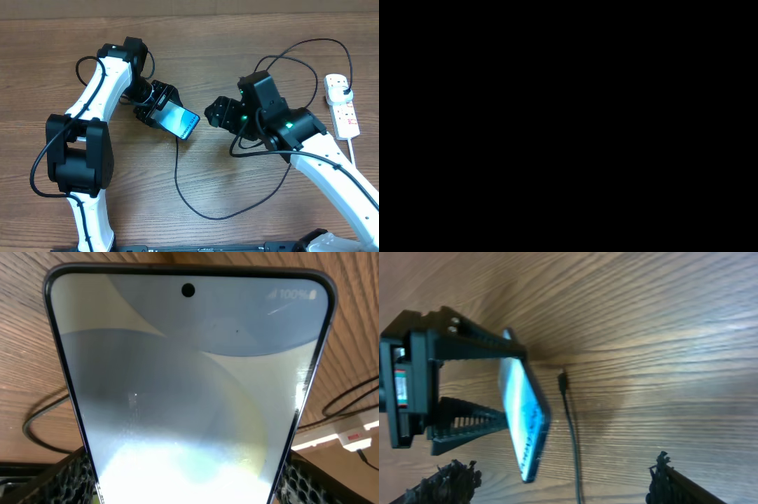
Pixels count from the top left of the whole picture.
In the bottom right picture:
To line up with the phone @ (525, 421), the gripper must shift left.
In camera coordinates, the phone @ (525, 421) has a depth of 7.7 inches.
